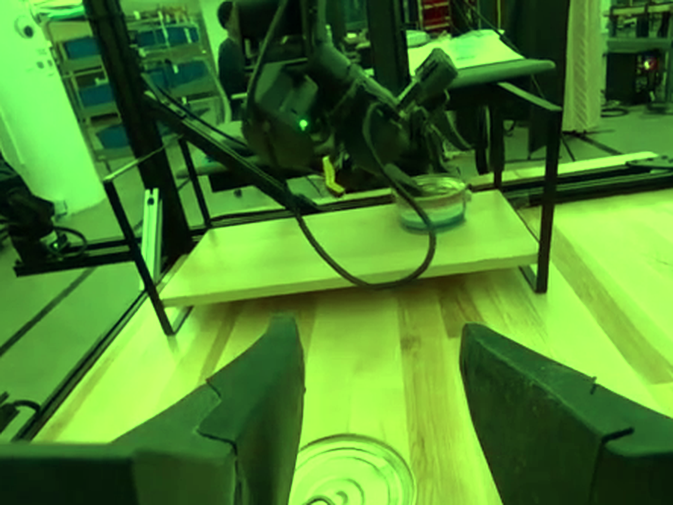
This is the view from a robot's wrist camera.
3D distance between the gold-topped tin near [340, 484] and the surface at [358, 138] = 301 millimeters
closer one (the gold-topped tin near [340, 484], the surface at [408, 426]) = The gold-topped tin near [340, 484]
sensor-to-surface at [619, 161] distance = 755 millimeters
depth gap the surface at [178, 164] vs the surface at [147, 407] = 263 millimeters
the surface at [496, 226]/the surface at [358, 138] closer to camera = The surface at [358, 138]
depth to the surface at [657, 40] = 4322 millimeters
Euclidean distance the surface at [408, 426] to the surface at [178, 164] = 504 millimeters
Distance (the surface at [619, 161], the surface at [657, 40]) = 4639 millimeters
